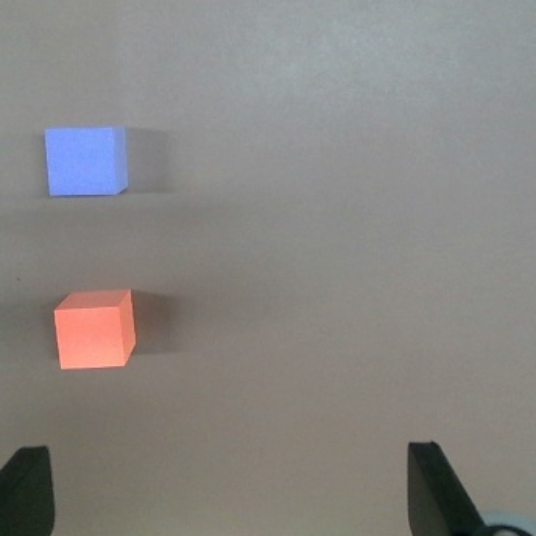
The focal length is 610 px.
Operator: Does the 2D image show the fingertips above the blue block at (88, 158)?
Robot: No.
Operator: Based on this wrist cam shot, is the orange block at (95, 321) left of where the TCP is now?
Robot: Yes.
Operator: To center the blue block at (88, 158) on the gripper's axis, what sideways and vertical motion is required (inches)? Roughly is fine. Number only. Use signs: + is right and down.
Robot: [-6, -3]
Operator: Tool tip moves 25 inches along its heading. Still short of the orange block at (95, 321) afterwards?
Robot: No.
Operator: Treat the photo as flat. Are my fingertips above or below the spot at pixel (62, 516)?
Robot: Above.
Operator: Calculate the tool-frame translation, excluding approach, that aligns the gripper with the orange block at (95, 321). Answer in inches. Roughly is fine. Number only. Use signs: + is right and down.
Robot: [-6, 3]
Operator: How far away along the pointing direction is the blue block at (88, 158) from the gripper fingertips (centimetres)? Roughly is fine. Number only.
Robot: 39
